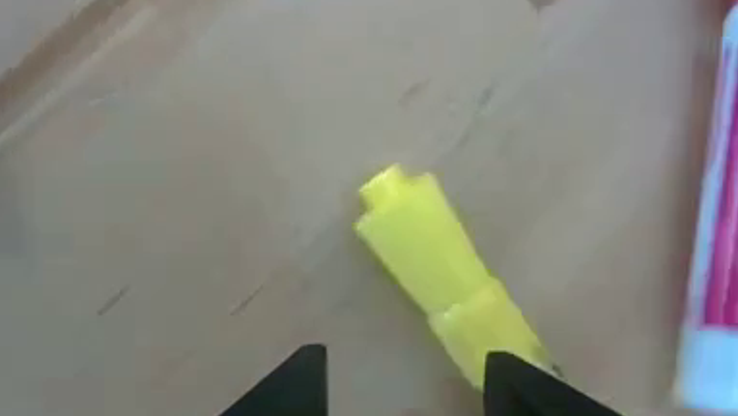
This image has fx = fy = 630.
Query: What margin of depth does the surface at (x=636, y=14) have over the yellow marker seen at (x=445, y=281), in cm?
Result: 2.7 cm.
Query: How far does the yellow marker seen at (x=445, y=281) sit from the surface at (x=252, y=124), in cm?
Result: 4.8 cm.
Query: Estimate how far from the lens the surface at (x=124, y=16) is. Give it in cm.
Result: 11.8 cm.
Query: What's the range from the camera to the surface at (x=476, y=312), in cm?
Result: 11.9 cm.
